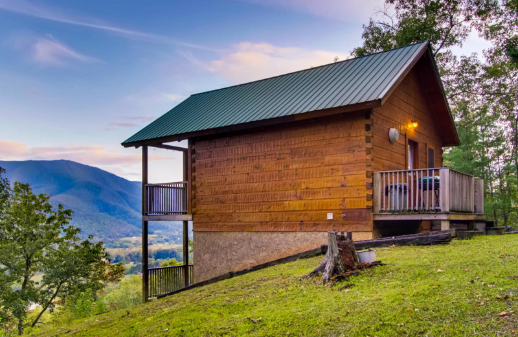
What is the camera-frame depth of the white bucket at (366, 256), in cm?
836.7
